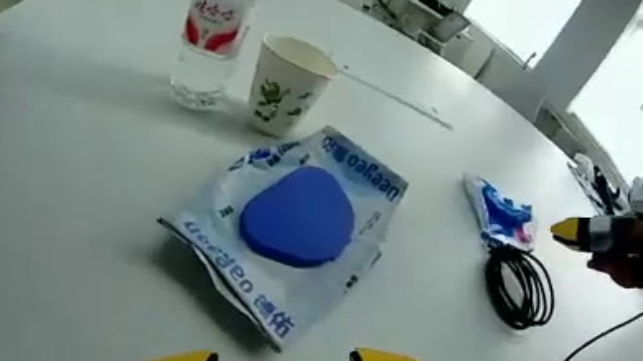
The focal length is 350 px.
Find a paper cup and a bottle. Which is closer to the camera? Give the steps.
Paper cup: at (294, 71), depth ≈ 27.0 cm
Bottle: at (225, 2), depth ≈ 23.3 cm
Depths: 23.3 < 27.0
Closer: bottle
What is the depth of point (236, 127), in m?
0.315
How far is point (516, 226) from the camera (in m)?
0.424
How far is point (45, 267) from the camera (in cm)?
16.5
